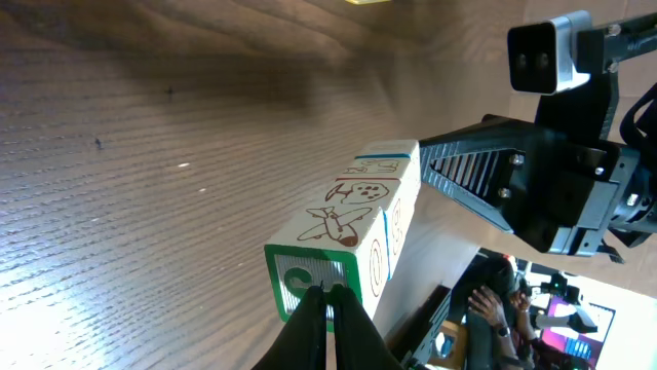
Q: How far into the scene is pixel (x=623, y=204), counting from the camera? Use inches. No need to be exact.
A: around 8 in
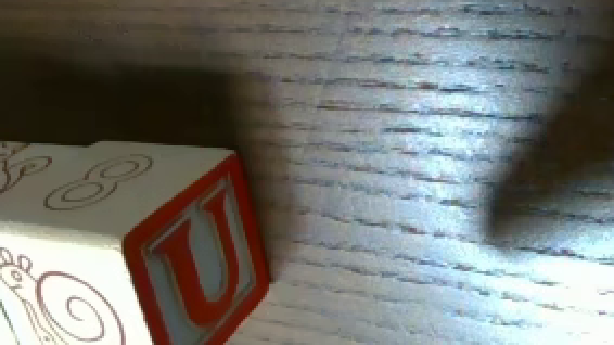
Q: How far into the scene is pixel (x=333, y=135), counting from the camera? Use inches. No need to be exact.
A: around 4 in
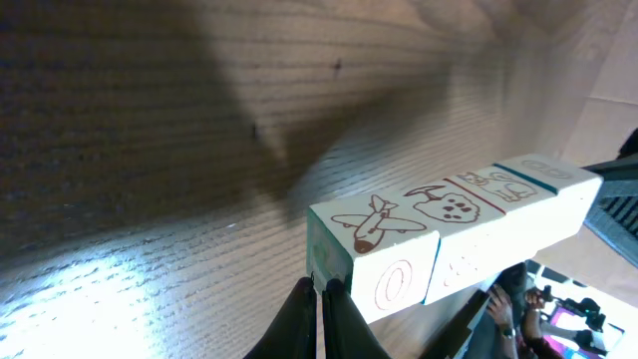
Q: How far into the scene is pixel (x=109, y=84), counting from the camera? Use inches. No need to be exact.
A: around 3 in
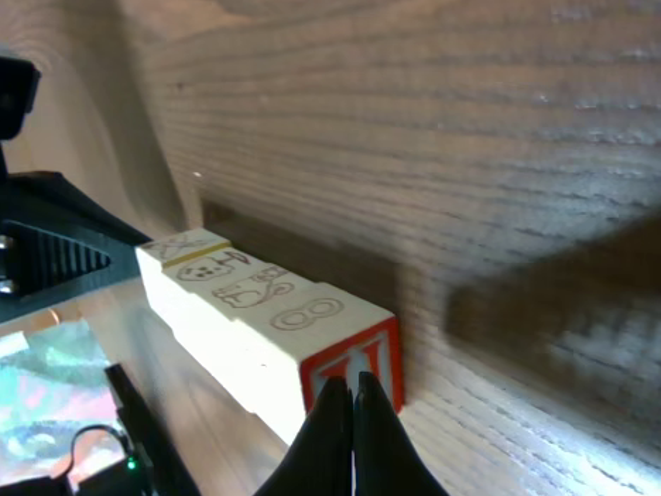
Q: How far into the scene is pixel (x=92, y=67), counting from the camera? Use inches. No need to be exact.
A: around 11 in
